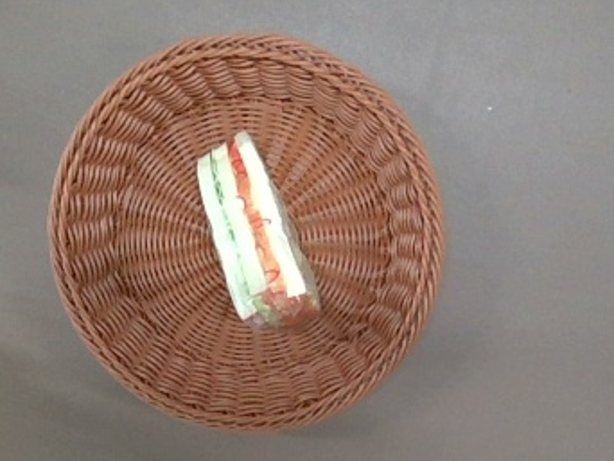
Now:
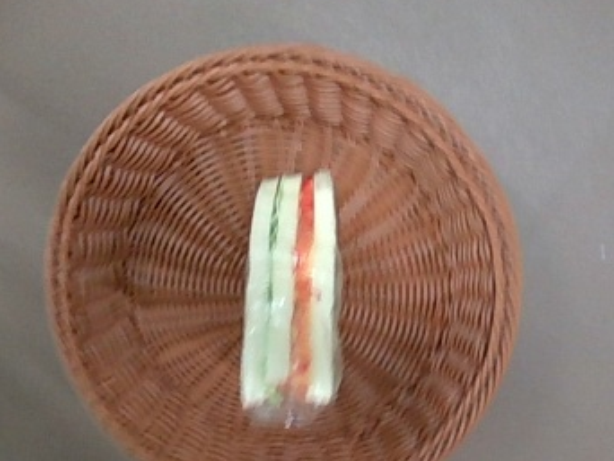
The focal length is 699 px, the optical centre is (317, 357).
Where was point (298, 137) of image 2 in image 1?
[212, 116]
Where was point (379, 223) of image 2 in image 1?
[302, 156]
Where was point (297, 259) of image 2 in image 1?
[243, 201]
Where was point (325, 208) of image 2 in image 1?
[251, 157]
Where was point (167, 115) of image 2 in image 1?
[106, 138]
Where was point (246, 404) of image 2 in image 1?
[243, 318]
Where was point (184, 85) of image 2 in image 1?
[108, 108]
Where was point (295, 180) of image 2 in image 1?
[222, 148]
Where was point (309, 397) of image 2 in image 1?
[290, 297]
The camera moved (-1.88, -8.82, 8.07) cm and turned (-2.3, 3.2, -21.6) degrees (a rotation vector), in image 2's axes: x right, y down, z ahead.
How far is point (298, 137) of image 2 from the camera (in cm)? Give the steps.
Same point in image 1: (212, 116)
Lens distortion: small
Corrected for the turn = (212, 116) rotated by (2.3, -3.2, 21.6) degrees = (275, 53)
Shift in y = 53 − 137 = -84 px
Pixels from centre = 53 − 357 = -304 px
Depth = (focal length × move down − pixels from centre × move ahead) ÷ shift = (699 × (-8.82) − (-304) × 8.07) ÷ (-84) = (-6165.18 − (-2453.28)) ÷ (-84) = -3711.9 ÷ (-84) = 44.2 cm
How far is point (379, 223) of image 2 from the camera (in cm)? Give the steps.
Same point in image 1: (302, 156)
Lens distortion: small
Corrected for the turn = (302, 156) rotated by (2.3, -3.2, 21.6) degrees = (345, 127)
Shift in y = 127 − 223 = -96 px
Pixels from centre = 127 − 357 = -230 px
Depth = (focal length × move down − pixels from centre × move ahead) ÷ shift = (699 × (-8.82) − (-230) × 8.07) ÷ (-96) = (-6165.18 − (-1856.1)) ÷ (-96) = -4309.08 ÷ (-96) = 44.9 cm
